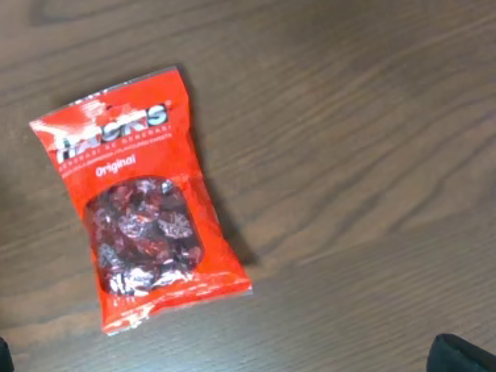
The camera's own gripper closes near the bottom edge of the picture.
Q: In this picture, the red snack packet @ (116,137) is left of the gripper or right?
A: left
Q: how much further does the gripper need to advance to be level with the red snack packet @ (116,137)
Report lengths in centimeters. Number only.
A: 22.8
